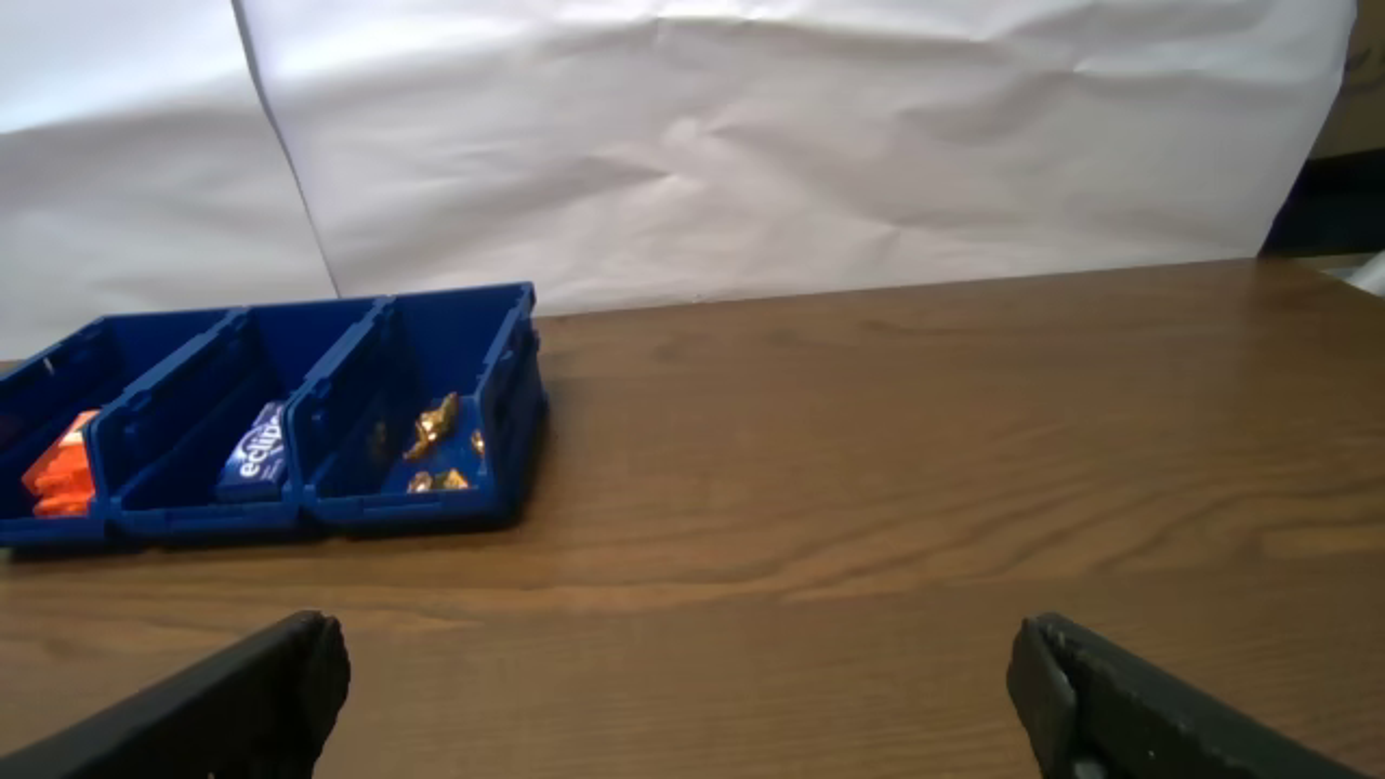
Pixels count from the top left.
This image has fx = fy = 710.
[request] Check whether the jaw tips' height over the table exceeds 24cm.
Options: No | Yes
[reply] No
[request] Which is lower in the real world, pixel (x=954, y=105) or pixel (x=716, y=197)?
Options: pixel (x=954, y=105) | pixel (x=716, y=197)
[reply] pixel (x=716, y=197)
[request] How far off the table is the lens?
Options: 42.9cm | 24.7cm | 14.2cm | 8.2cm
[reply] 24.7cm
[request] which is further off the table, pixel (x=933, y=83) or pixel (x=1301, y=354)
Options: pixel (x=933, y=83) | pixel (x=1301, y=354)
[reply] pixel (x=933, y=83)
